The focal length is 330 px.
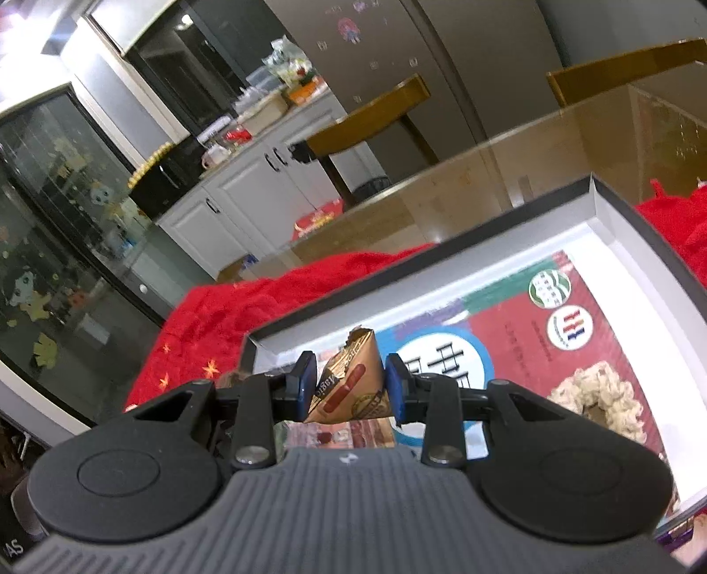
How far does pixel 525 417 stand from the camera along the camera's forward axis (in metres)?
0.072

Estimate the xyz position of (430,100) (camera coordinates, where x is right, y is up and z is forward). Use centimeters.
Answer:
(30.9, 68.7, 109.9)

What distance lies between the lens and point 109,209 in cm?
167.3

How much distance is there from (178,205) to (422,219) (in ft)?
6.095

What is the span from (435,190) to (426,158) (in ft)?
2.280

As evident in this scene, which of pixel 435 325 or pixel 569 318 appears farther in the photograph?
pixel 435 325

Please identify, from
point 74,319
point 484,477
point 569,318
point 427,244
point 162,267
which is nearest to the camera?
point 484,477

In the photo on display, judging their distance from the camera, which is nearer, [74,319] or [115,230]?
[74,319]

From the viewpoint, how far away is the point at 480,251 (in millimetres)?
228

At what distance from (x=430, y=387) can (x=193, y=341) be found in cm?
44.0

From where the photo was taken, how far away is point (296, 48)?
1456 millimetres

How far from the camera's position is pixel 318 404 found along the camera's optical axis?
0.128m

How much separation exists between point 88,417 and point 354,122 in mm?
1706

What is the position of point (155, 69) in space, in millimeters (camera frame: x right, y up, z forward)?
(-1339, 1451, 1623)

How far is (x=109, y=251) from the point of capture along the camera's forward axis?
1611 millimetres

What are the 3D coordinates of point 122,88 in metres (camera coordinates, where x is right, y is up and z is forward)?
(-1.571, 1.326, 1.570)

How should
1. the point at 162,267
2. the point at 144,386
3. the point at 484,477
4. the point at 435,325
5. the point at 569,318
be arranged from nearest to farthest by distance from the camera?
the point at 484,477, the point at 569,318, the point at 435,325, the point at 144,386, the point at 162,267

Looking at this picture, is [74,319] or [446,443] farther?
[74,319]

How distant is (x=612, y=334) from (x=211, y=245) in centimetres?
214.9

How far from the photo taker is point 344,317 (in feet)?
0.890

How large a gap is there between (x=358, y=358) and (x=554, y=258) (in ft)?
0.544

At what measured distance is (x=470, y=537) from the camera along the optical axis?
1.36 inches

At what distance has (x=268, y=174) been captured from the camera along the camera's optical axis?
1680 mm
